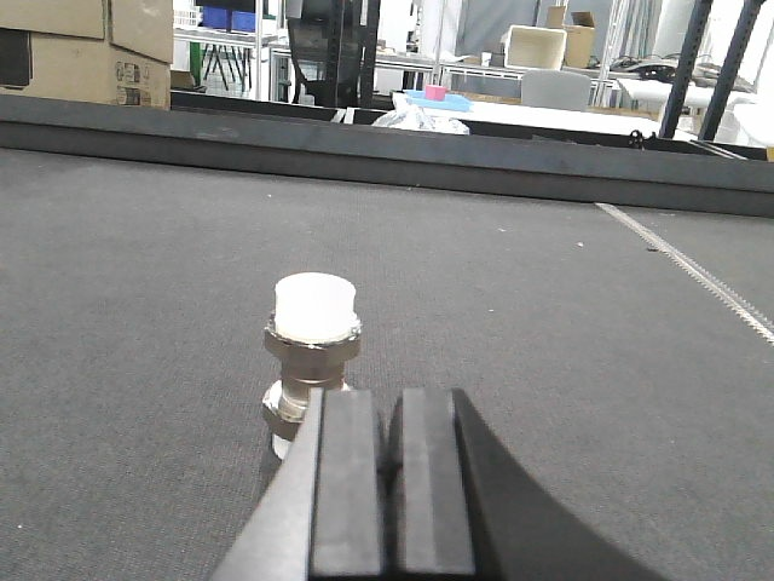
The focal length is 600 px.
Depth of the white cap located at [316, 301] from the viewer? About 31.0 cm.
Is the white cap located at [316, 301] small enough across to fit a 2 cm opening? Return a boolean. False
